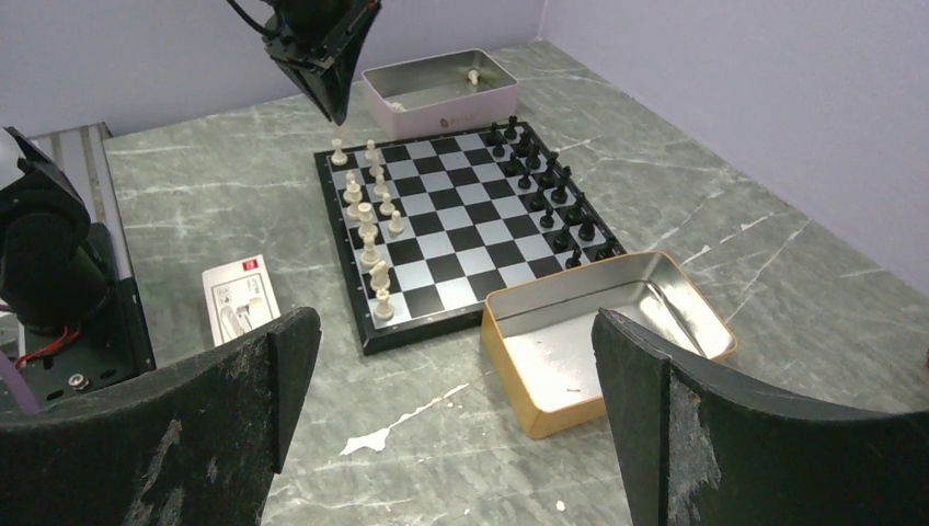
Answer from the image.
**Question:** Under 200 millimetres from my fingertips to the board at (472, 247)? (yes/no)
**Answer:** no

